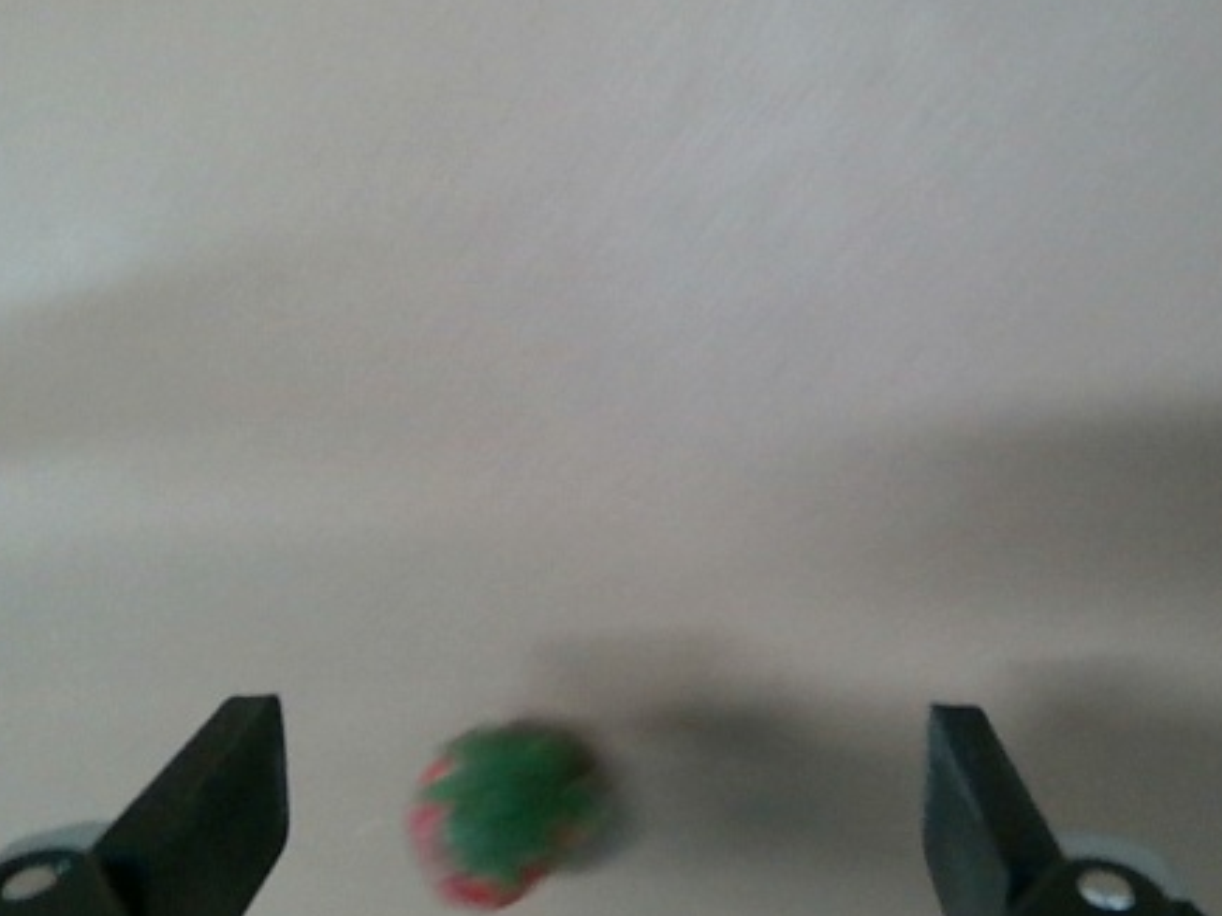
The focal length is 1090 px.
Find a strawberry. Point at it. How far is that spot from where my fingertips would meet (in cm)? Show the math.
Where the fingertips would meet: at (615, 726), depth ~ 16.4 cm
Strawberry: at (512, 813), depth ~ 20.2 cm
Ahead = object depth - fingertip depth = 20.2 - 16.4 = 3.8 cm
Right of the fingertips ~ -2.2 cm
Down from the fingertips ~ 3.0 cm
Total distance = sqrt(ahead**2 + right**2 + down**2) = sqrt(3.8**2 + (-2.2)**2 + 3.0**2) = 5.3 cm
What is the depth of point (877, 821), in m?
0.20
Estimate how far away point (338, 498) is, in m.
0.23
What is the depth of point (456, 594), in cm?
22.2
